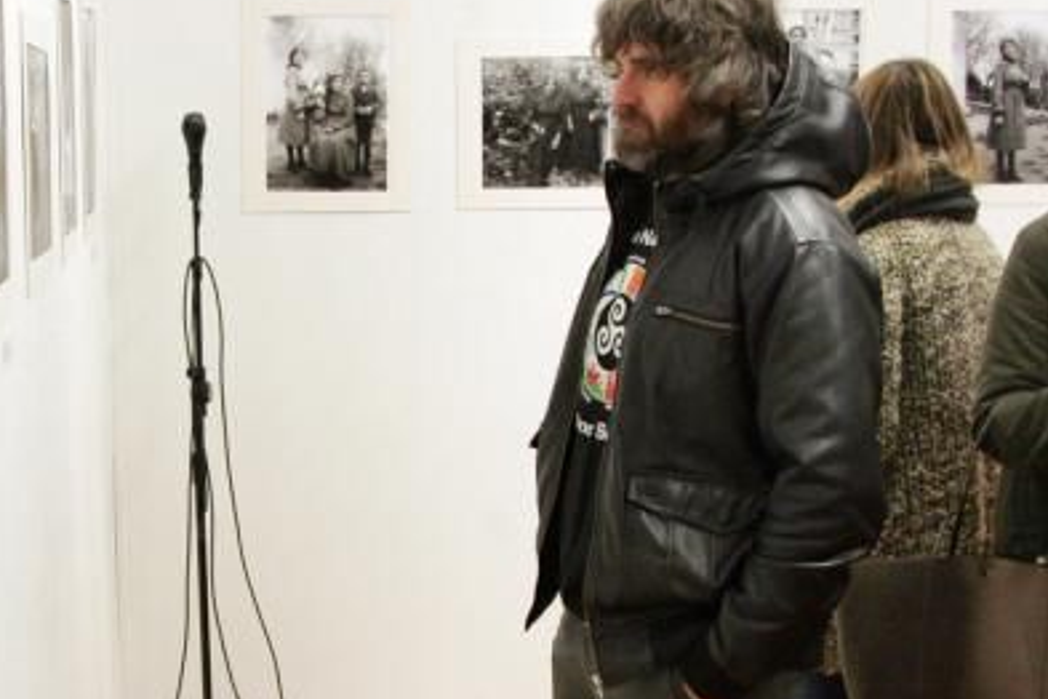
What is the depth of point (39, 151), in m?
2.846
